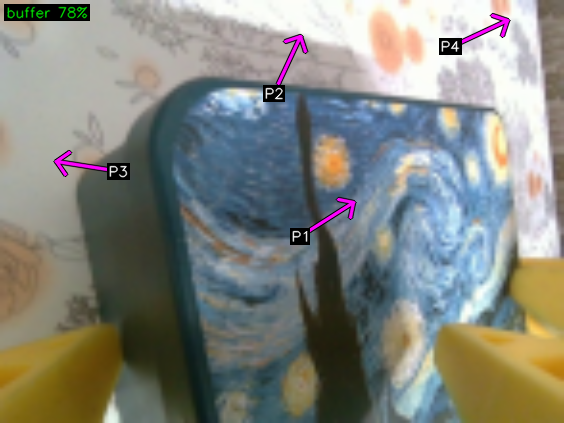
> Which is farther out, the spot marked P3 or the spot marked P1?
The spot marked P3.
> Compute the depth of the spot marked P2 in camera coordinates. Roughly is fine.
Roughly 18cm.
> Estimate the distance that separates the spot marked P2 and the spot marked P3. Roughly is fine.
Roughly 13cm.
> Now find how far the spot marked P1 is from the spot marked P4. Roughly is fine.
Roughly 50cm.
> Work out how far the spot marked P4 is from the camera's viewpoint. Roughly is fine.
Roughly 43cm.
